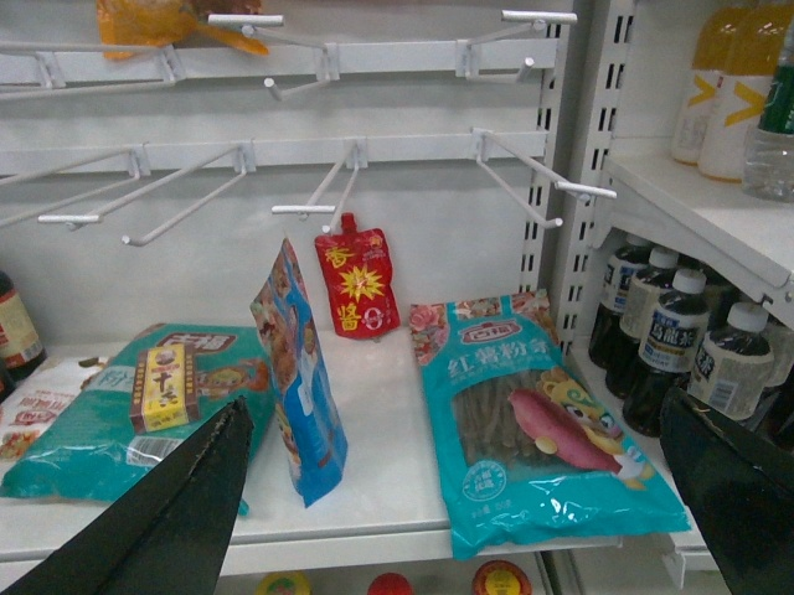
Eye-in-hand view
Which side of the fingers is the blue bag at (298, 372) on, and how far over?
A. left by 95 millimeters
B. right by 95 millimeters
A
In the approach direction, what's the distance between the fingertips and the blue bag at (298, 372)?
A. 136 millimeters
B. 821 millimeters
C. 452 millimeters
D. 248 millimeters
D
